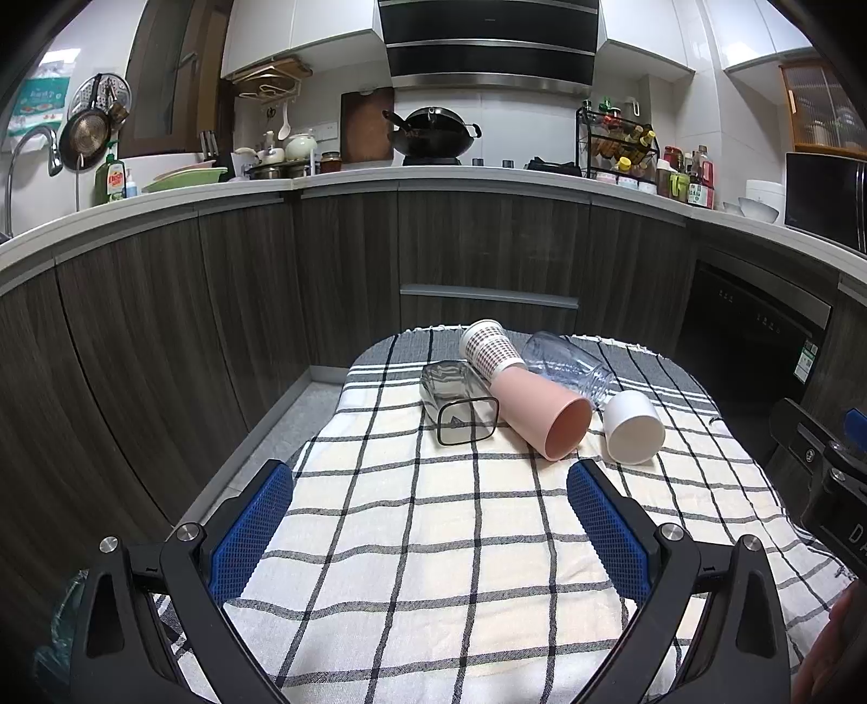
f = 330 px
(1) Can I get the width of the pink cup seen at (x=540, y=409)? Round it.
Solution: 7 cm
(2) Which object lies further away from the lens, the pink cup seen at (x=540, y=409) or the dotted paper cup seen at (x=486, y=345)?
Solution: The dotted paper cup
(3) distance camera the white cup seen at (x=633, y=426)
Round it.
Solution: 29 cm
